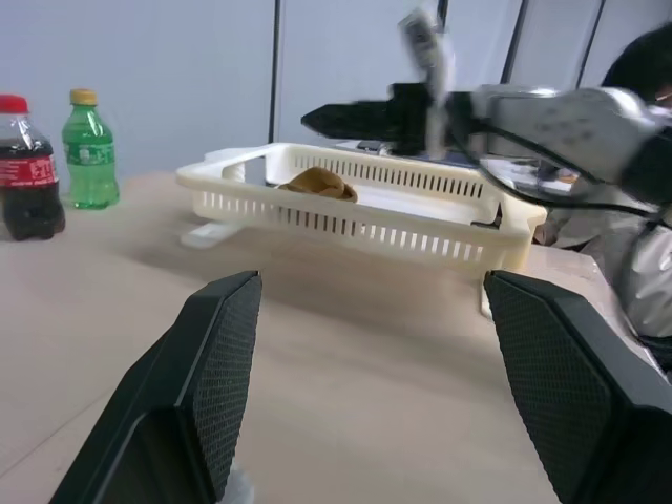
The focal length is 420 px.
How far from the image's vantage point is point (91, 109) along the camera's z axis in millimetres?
537

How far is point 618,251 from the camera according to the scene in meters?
0.844

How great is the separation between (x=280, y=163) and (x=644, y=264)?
726mm

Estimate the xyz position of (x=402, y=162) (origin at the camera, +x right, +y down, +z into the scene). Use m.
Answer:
(0.092, -0.134, 0.592)

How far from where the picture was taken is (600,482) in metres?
0.062

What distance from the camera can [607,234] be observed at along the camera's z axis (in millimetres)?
851

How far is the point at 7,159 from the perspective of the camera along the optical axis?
42.6 cm

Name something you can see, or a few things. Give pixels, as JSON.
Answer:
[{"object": "basket", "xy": [420, 214]}]

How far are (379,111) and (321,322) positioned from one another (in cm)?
19.2

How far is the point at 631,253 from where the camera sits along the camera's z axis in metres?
0.822

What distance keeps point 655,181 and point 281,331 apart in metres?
0.289

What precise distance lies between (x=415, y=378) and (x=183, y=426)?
0.268m

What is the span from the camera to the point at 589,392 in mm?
62

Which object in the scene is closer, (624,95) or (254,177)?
(624,95)

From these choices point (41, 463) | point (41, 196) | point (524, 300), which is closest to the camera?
point (524, 300)

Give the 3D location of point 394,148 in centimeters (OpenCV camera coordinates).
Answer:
(5.0, -9.7, 37.2)

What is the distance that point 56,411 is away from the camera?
254 mm
